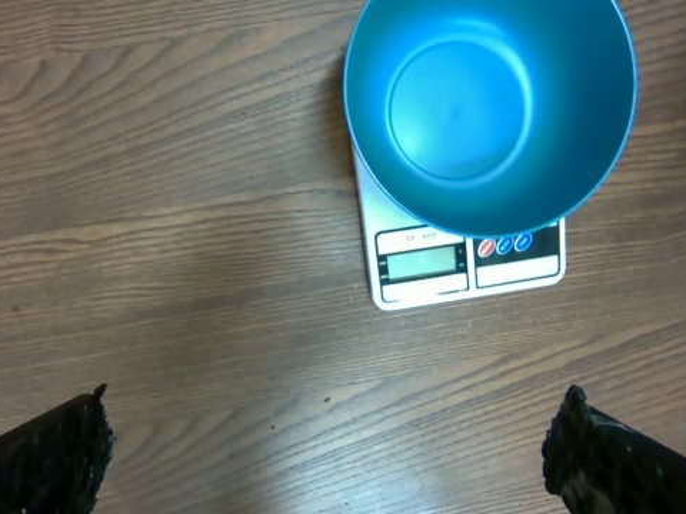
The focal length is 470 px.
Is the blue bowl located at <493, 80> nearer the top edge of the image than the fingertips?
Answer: Yes.
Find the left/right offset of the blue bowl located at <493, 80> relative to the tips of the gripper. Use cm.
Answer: 10.8 centimetres to the right to line up with the blue bowl located at <493, 80>.
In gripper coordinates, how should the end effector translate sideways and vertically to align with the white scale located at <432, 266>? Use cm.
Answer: In the gripper frame, pointing the fingers straight at the white scale located at <432, 266> calls for a shift of 7.1 centimetres to the right and 8.8 centimetres down.
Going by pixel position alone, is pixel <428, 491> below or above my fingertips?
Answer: Pixel <428, 491> appears below the fingertips in the photo.
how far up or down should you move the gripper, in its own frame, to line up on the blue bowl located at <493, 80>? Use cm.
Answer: The TCP, moving up or down in the gripper's own frame to center on the blue bowl located at <493, 80>, needs to go 4.1 centimetres up.
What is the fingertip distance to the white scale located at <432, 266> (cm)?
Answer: 26.6 centimetres.
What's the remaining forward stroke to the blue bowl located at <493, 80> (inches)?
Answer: It's 10.7 inches.
